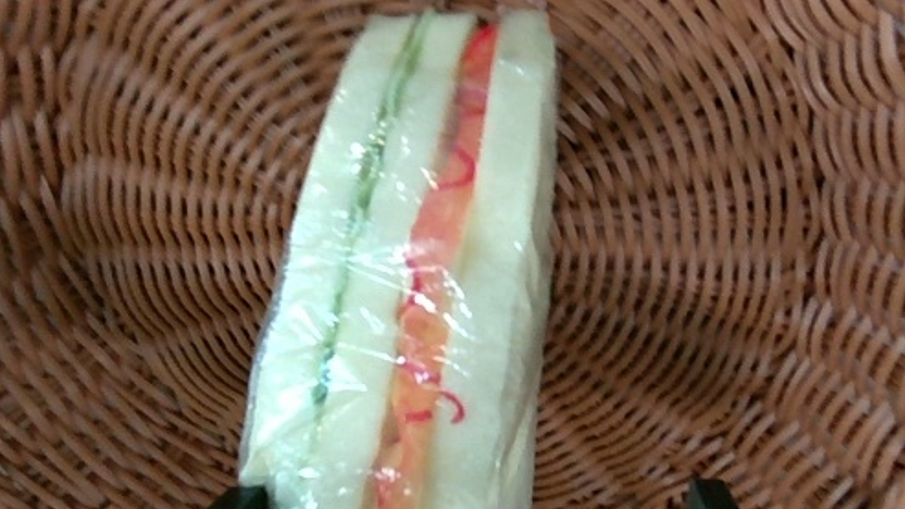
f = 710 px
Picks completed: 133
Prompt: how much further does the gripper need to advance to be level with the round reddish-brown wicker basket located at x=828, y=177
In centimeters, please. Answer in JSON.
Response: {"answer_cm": 3.6}

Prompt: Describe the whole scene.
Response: A plastic-wrapped sandwich with white bread and layers of green and orange-red filling lies on brown woven wicker. The wicker fills the rest of the view, and small dark tips show at the bottom edge.

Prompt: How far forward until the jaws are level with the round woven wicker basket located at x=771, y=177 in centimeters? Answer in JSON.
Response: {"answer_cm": 3.9}

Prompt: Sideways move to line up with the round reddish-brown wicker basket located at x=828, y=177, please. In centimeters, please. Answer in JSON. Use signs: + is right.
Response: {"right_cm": 8.9}

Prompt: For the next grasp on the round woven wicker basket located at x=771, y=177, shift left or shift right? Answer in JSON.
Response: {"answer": "right"}

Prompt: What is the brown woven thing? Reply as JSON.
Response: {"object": "wicker basket"}

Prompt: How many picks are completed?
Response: 133 picks

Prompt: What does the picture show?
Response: A sandwich wrapped in clear plastic sits in a brown wicker basket.

